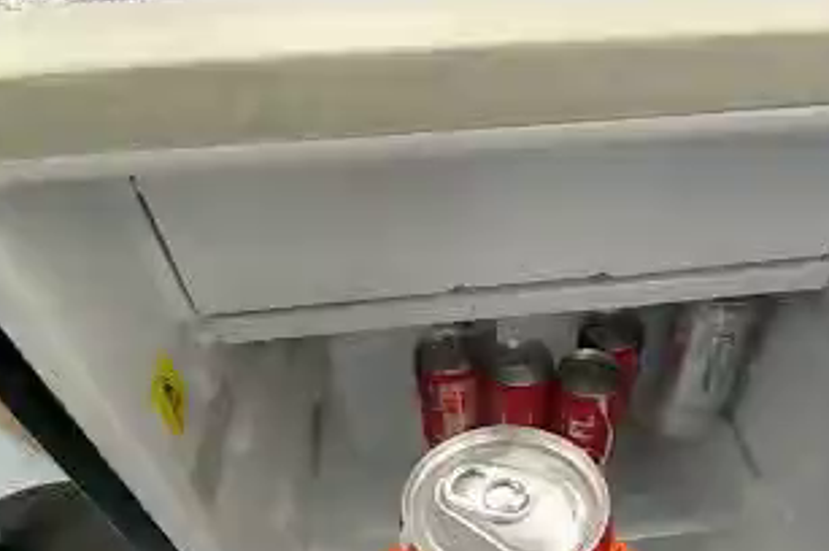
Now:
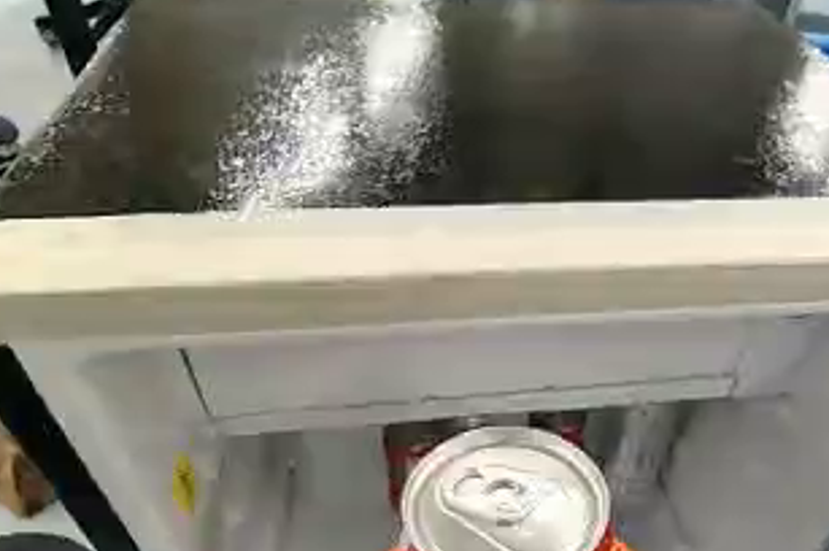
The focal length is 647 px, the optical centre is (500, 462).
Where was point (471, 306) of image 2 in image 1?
[499, 101]
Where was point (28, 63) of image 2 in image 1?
hidden
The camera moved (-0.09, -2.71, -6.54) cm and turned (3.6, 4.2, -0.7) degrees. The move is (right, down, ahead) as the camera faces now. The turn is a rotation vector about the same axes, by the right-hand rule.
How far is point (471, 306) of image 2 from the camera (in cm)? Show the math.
In image 1: (499, 101)
Lens distortion: small
Without the rotation = (499, 101) rotated by (-3.6, -4.2, 0.7) degrees = (456, 151)
Shift in y = 151 - 306 = -155 px
Pixels from centre = 151 - 462 = -311 px
Depth = (focal length · move down - pixels from centre · move ahead) / shift = (647 · (-2.71) - (-311) · (-6.54)) / (-155) = (-1753.37 - 2033.94) / (-155) = -3787.31 / (-155) = 24.4 cm
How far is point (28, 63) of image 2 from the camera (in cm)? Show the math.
In image 1: hidden, so can't triangulate
Depth by eye ≈ 246.2 cm
